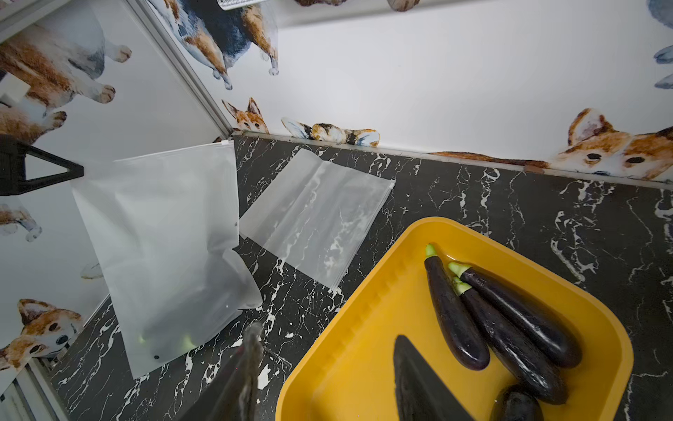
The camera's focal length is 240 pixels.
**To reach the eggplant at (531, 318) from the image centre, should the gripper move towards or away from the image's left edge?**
away from

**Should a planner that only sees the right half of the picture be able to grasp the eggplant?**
yes

